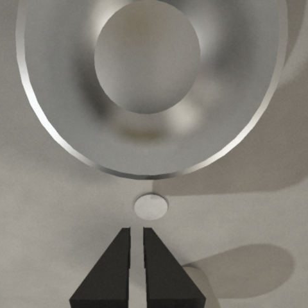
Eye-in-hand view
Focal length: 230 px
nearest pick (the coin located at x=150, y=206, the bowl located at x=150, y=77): The bowl.
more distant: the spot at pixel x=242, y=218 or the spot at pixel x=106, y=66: The spot at pixel x=242, y=218.
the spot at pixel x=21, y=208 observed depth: 6 in.
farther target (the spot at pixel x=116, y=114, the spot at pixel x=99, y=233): The spot at pixel x=99, y=233.
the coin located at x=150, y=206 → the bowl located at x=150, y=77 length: 3 in.
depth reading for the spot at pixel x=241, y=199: 6 in.
